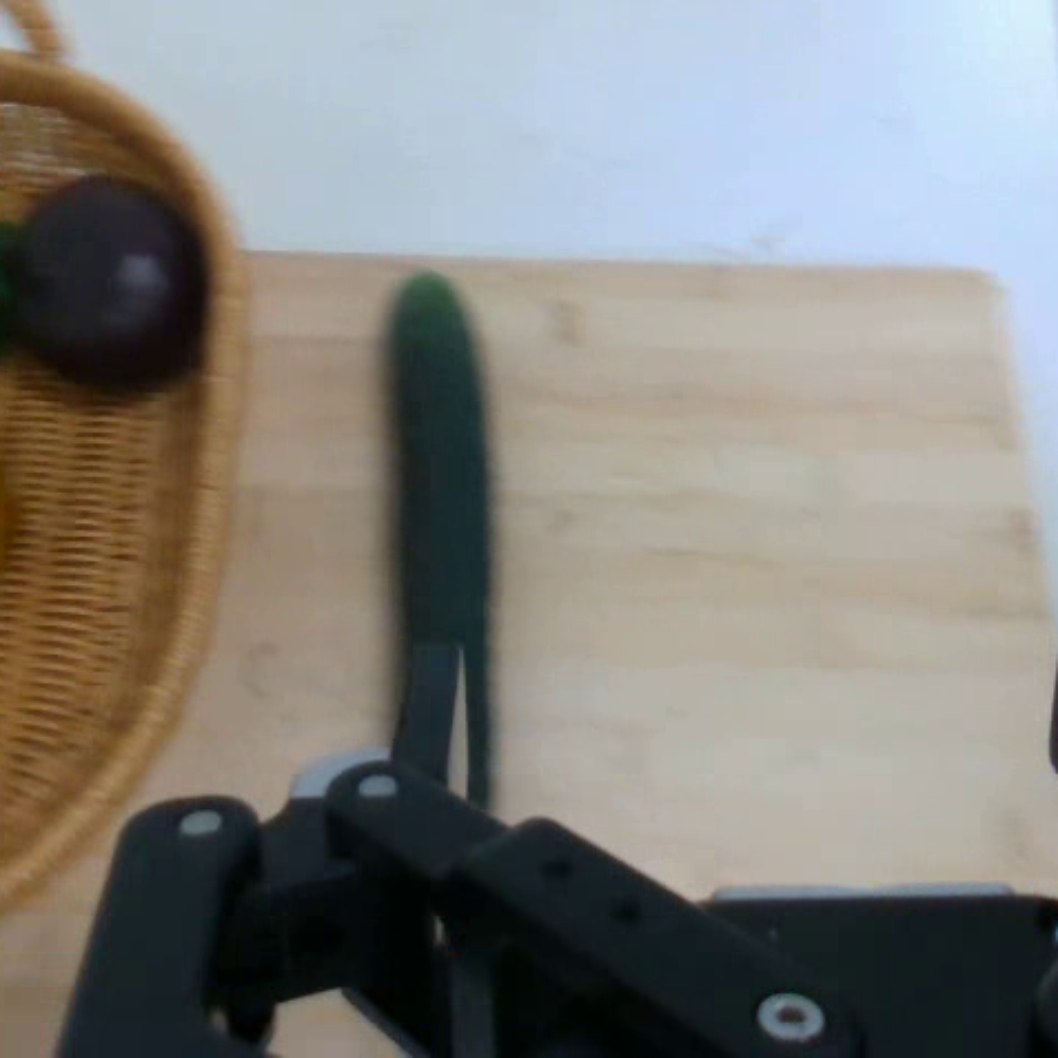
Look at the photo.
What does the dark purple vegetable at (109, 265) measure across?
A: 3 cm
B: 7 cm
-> B: 7 cm
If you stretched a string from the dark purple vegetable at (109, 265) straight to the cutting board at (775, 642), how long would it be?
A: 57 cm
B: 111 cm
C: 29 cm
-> C: 29 cm
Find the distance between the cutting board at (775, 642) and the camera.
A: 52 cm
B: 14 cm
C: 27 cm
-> A: 52 cm
